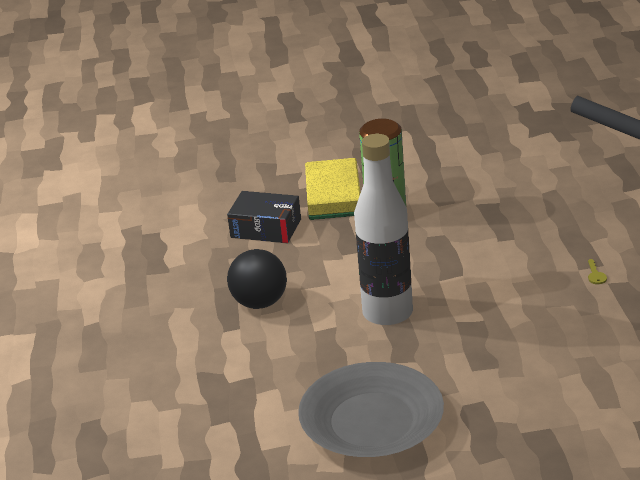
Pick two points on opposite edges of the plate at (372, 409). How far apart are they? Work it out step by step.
Real size ≈ 15.3 cm
Endpoints: (299, 409), (443, 409)
Size in the image = 443 - 299 = 144 px
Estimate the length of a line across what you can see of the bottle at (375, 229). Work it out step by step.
Real size ≈ 5.7 cm
Endpoints: (356, 231), (407, 227)
Size in the image = sqrt((407 - 356)^2 + (231 - 227)^2) = 51 px
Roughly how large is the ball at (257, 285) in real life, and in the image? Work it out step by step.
Real size ≈ 6.9 cm
Endpoints: (257, 249), (257, 308)
Size in the image = 308 - 249 = 59 px
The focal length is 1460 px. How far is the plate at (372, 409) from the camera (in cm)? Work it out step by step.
Depth = focal length * real size / size in the image = 1460 * 15.3 / 144 = 155.1 cm
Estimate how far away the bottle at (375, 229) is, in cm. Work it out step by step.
Depth = focal length * real size / size in the image = 1460 * 5.7 / 51 = 163.2 cm
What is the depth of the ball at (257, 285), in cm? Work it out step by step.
Depth = focal length * real size / size in the image = 1460 * 6.9 / 59 = 170.7 cm
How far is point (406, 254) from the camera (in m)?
1.67
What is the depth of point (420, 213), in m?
1.90
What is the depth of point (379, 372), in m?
1.61
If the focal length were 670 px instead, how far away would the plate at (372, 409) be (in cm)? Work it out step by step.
Depth = focal length * real size / size in the image = 670 * 15.3 / 144 = 71.2 cm
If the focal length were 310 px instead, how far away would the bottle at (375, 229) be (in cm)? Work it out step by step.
Depth = focal length * real size / size in the image = 310 * 5.7 / 51 = 34.6 cm
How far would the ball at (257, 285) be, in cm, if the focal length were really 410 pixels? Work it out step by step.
Depth = focal length * real size / size in the image = 410 * 6.9 / 59 = 47.9 cm
